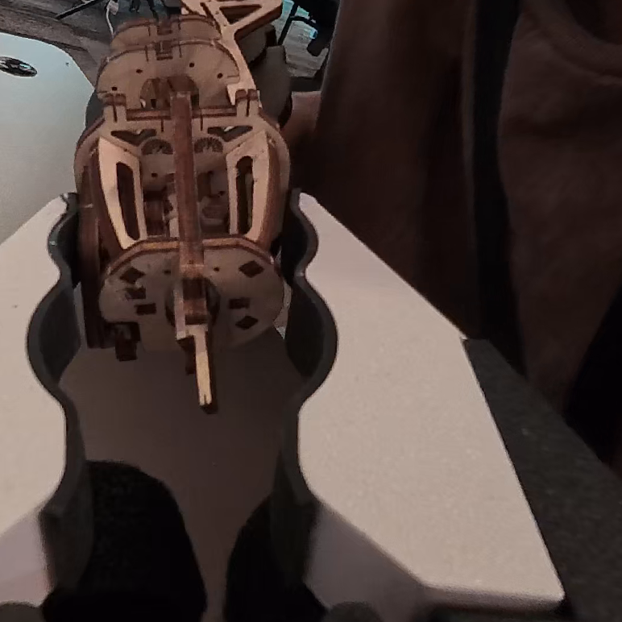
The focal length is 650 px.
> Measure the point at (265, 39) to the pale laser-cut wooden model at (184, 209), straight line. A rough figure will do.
Roughly 226 millimetres
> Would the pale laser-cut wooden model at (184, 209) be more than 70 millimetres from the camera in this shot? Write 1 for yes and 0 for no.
1
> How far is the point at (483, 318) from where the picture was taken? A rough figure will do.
Roughly 283 millimetres
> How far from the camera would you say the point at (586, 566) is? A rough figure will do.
Roughly 73 millimetres
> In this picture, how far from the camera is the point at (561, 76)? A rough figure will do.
Roughly 245 millimetres
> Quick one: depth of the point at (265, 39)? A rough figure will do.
Roughly 306 millimetres
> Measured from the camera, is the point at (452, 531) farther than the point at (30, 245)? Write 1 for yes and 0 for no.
0
